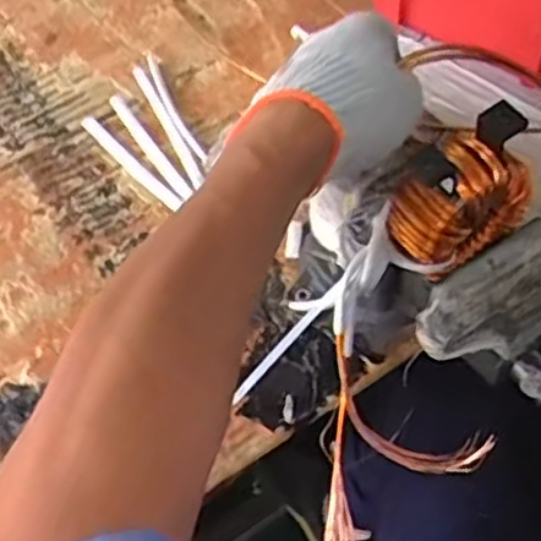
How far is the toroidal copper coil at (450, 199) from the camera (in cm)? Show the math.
Edges: (387, 216), (527, 127)
Actual span ~ 8.8 cm
Apparent span = sqrt((527 - 387)**2 + (216 - 127)**2) = 166 px
Focal length ~ 810 px
Depth = focal length * actual span / apparent span = 810 * 8.8 / 166 = 42.9 cm
